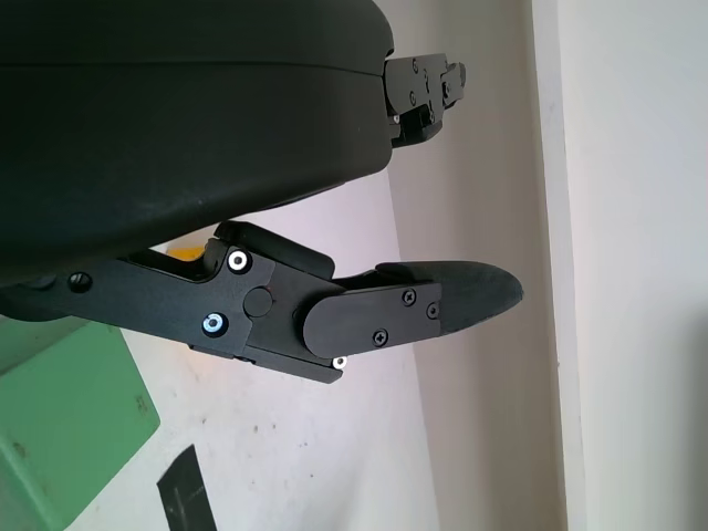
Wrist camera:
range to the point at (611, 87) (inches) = 21.0
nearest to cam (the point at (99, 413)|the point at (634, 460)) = point at (99, 413)
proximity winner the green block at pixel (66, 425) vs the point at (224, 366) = green block at pixel (66, 425)
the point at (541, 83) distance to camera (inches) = 20.8
